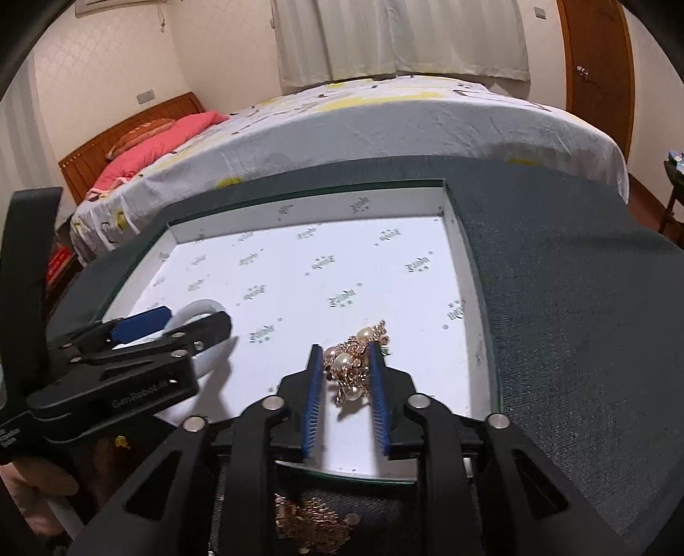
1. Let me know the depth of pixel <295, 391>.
3 inches.
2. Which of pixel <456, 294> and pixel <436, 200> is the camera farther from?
Pixel <436, 200>.
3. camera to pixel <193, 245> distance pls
11 inches.
